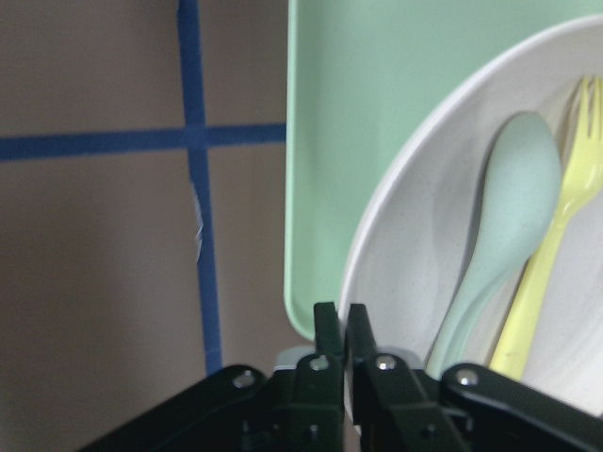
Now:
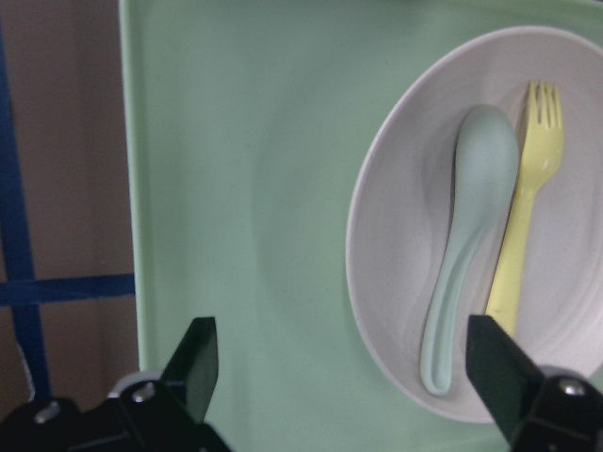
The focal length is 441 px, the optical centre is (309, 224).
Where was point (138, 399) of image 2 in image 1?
on the gripper
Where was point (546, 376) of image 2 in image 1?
on the gripper
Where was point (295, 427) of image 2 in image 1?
hidden
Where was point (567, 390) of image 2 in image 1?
on the gripper
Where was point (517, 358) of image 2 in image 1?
on the gripper
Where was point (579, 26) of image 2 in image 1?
out of view
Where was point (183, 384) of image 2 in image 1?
on the gripper
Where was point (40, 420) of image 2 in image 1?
on the gripper
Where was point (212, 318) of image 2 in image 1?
on the gripper
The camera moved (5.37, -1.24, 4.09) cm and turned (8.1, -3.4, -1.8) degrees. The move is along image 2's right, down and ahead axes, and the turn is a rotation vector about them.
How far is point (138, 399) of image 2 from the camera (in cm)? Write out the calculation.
Same point in image 1: it moves with the camera, so can't triangulate
Depth ~ 9.8 cm
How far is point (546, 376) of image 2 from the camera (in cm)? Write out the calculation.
Same point in image 1: it moves with the camera, so can't triangulate
Depth ~ 11.0 cm
